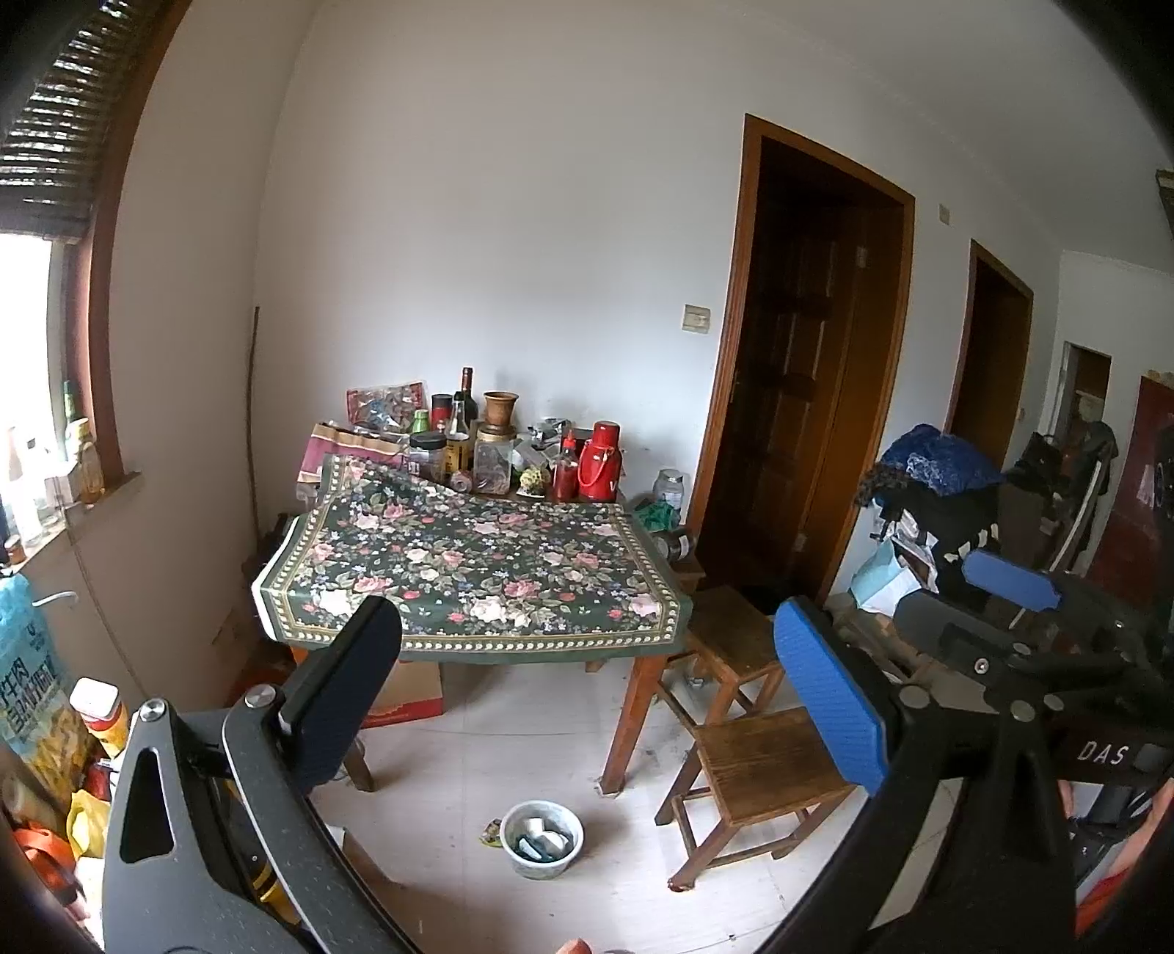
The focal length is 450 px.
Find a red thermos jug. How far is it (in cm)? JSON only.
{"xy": [601, 459], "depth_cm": 107.4}
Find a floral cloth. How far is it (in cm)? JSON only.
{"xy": [486, 577], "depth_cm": 75.9}
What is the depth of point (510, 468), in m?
1.118
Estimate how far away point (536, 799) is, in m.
0.984
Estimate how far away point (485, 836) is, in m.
0.844
